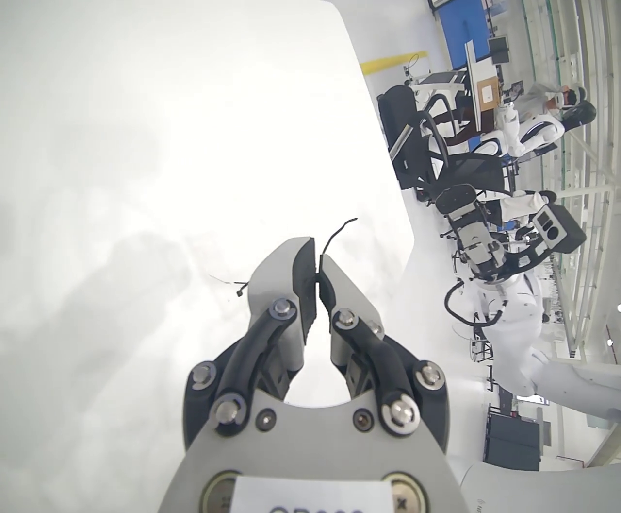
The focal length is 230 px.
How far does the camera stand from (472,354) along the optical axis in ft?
15.372

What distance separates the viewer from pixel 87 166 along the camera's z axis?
0.509 feet

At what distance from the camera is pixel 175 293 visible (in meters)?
0.198

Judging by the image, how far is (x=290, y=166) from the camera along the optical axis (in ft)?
1.038

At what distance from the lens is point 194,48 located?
216 mm

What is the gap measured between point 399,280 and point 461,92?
82.29 inches

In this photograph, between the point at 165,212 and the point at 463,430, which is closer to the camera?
the point at 165,212

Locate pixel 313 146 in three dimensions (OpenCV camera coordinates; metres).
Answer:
(-0.004, -0.169, 0.356)

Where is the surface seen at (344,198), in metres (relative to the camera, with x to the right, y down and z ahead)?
(0.052, -0.103, 0.415)

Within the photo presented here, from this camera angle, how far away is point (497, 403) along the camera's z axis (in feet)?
17.380

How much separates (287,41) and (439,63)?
16.759 ft

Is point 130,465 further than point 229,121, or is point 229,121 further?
point 229,121

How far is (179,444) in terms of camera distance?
0.190 m

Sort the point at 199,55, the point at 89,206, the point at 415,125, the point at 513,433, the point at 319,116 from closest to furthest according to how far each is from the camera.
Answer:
the point at 89,206, the point at 199,55, the point at 319,116, the point at 415,125, the point at 513,433

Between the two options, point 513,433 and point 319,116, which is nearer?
point 319,116

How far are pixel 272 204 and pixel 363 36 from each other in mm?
2562

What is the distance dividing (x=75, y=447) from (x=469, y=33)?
6.112 m

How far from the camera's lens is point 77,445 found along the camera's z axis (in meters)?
0.139

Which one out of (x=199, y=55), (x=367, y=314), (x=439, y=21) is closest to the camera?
(x=367, y=314)

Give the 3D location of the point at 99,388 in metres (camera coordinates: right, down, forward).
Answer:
(-0.154, 0.094, 0.153)

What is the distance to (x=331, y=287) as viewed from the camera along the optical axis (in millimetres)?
107

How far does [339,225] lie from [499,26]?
627.0 cm

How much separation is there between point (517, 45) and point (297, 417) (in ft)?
21.907
